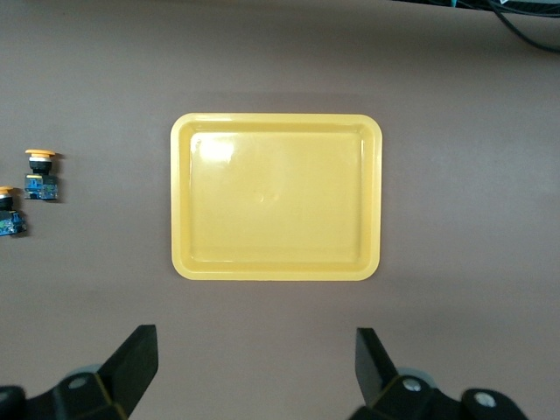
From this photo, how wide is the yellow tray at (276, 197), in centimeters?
Approximately 33.5 cm.
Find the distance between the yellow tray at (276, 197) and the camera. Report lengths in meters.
Approximately 0.565 m.
